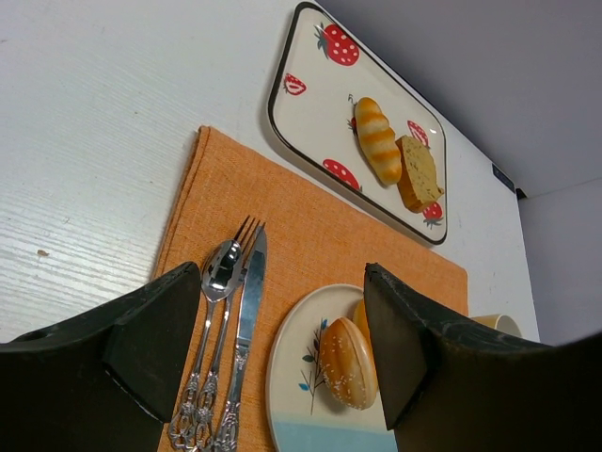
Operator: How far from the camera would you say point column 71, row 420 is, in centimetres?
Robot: about 6.7 centimetres
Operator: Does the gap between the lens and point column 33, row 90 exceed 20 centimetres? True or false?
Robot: true
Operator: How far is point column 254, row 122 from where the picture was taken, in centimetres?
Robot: about 41.1 centimetres
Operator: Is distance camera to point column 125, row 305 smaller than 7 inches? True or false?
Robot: true
